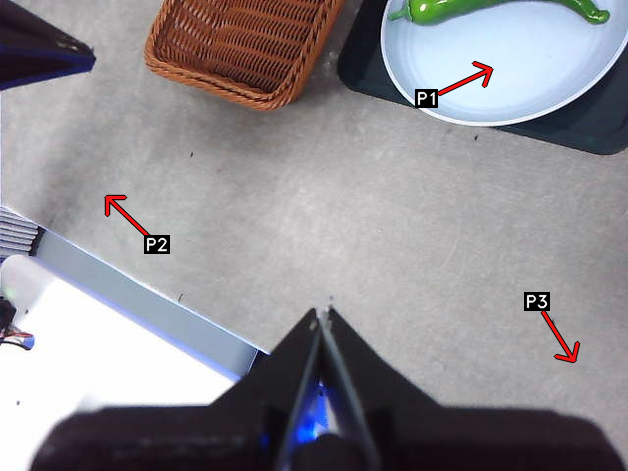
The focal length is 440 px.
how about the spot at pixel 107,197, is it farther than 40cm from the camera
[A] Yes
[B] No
[A]
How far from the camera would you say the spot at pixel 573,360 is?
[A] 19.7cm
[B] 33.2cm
[B]
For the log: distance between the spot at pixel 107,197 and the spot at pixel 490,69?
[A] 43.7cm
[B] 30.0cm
[A]
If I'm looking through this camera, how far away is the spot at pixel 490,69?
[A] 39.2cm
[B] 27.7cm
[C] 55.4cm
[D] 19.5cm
[A]
